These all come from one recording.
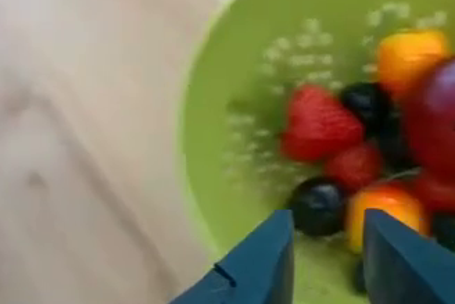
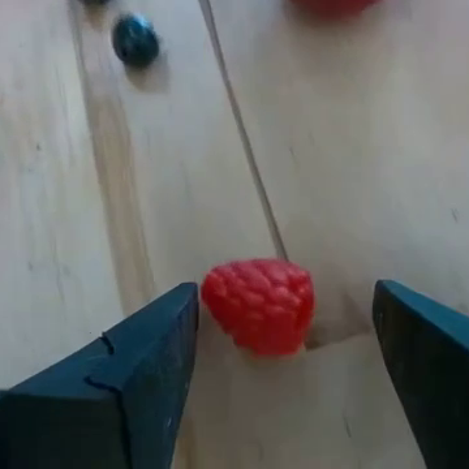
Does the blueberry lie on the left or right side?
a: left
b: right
a
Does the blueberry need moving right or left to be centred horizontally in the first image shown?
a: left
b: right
a
